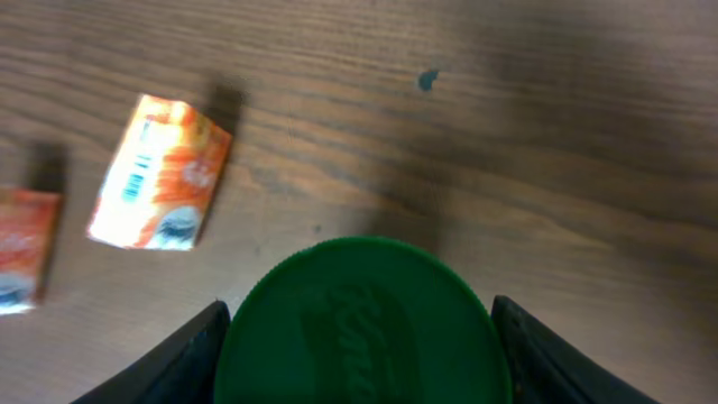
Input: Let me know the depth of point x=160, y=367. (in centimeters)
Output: 6.4 cm
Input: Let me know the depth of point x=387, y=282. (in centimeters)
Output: 8.3 cm
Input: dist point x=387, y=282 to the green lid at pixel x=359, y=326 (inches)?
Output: 0.4 in
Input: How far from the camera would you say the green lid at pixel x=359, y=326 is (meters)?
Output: 0.080 m
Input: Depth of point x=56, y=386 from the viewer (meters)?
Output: 0.217 m
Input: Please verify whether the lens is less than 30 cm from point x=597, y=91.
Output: Yes
